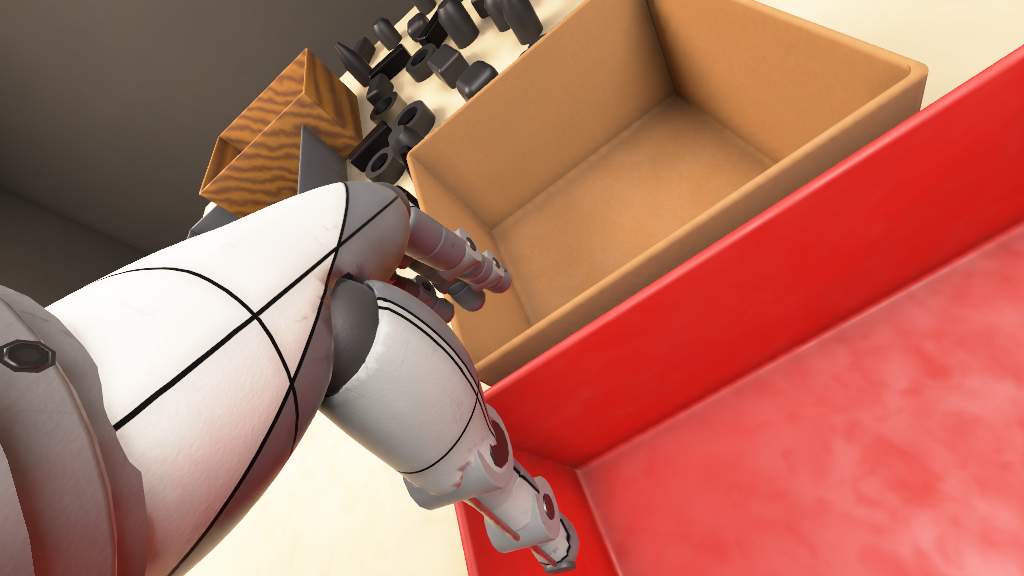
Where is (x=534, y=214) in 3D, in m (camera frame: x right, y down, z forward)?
(0.035, -0.115, 0.662)

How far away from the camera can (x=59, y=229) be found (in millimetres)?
2154

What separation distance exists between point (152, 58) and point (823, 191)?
2596 millimetres

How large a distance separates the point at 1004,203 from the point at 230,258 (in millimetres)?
479

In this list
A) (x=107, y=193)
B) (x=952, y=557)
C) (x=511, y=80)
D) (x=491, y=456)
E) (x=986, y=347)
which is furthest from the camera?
(x=107, y=193)

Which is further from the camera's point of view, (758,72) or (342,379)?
(758,72)

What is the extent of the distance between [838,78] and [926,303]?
0.202 meters

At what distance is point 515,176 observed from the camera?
0.634 meters

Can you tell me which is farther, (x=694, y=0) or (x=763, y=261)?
(x=694, y=0)

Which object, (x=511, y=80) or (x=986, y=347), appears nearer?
(x=986, y=347)

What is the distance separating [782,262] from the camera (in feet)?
0.905

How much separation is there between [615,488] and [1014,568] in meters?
0.264

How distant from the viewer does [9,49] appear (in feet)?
5.648

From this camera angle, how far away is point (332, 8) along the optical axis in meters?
1.943

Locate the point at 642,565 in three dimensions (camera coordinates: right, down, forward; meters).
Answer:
(0.116, 0.246, 0.376)

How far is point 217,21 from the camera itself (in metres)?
1.854

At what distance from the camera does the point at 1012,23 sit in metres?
0.425

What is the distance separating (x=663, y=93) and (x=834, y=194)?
0.436m

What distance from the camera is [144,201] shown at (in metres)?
2.283

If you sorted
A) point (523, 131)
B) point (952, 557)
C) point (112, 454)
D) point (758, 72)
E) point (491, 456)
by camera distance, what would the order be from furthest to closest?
point (523, 131), point (758, 72), point (952, 557), point (491, 456), point (112, 454)

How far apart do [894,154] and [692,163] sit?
0.327m

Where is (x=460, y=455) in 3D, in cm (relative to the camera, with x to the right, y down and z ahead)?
(-1.2, 3.9, 9.9)

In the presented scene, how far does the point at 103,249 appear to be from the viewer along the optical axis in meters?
2.281
